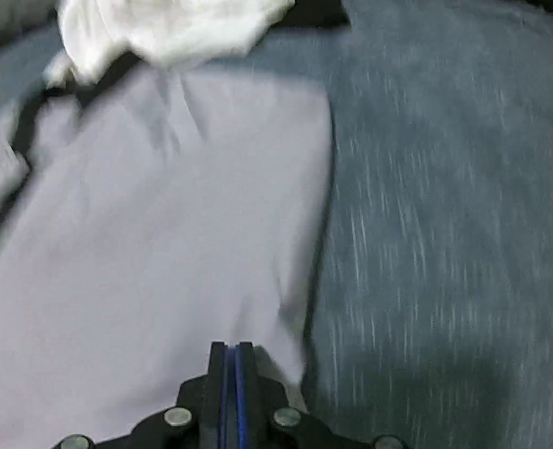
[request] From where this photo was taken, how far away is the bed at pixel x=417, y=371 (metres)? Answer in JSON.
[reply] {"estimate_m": 0.115}
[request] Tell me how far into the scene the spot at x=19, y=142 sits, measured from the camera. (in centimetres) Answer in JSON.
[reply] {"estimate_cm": 23.5}
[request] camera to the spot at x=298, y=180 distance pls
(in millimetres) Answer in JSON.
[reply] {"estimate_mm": 170}
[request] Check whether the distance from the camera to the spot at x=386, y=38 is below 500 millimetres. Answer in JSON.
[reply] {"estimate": true}
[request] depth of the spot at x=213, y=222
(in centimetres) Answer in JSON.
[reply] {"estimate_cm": 16.1}
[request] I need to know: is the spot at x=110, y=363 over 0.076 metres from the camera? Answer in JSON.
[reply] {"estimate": true}
